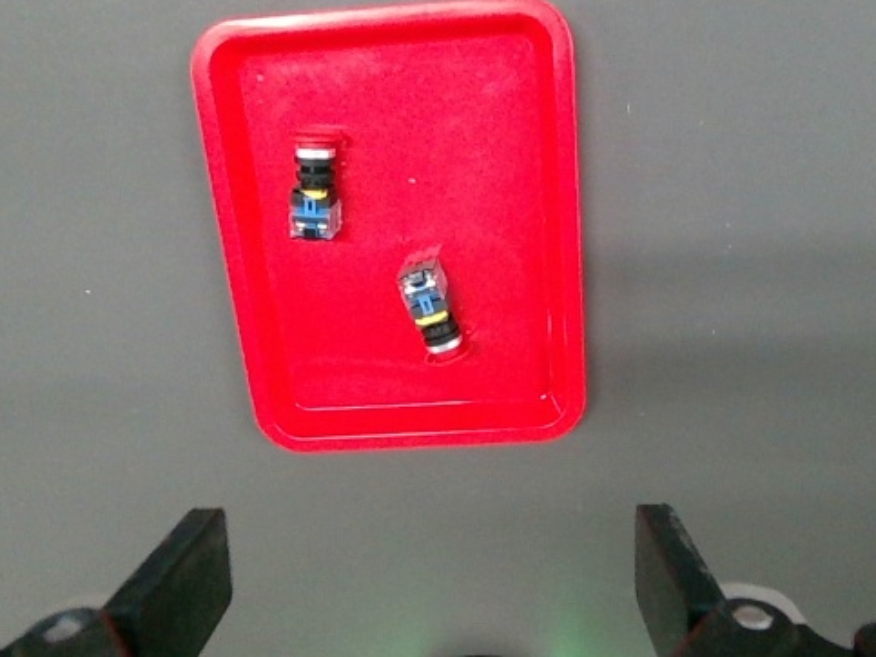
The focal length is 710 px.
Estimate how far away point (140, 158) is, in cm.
53.6
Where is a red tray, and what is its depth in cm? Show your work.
Pixel: (443, 97)
Edges: (379, 8), (408, 445)
Size in the image = √((408 - 379)² + (445 - 8)²) = 438 px
True size ≈ 32.9 cm
Distance from the camera = focal length · true size / size in the image = 710 · 32.9 / 438 = 53.3 cm
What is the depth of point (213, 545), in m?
0.14
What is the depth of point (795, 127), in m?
0.51
